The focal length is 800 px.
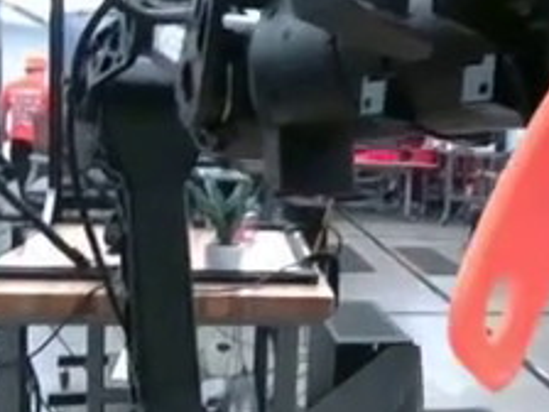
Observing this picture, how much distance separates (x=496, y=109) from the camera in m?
0.200

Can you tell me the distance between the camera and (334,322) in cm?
265.9

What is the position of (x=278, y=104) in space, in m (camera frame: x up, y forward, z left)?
(0.036, 0.295, -0.003)

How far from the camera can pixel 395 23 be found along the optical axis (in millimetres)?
161

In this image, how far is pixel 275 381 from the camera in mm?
2218

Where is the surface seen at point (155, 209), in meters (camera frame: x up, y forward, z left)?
(-0.003, 0.563, 0.074)

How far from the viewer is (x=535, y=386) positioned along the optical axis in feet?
12.138

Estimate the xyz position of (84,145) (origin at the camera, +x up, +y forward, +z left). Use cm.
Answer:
(3.8, 56.8, 11.8)

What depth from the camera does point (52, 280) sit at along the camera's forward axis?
183.0 cm

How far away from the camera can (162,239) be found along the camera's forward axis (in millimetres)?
566

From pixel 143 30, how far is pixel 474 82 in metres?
0.341

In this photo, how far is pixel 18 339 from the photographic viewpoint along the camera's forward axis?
1.822 m

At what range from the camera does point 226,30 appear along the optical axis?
317 millimetres
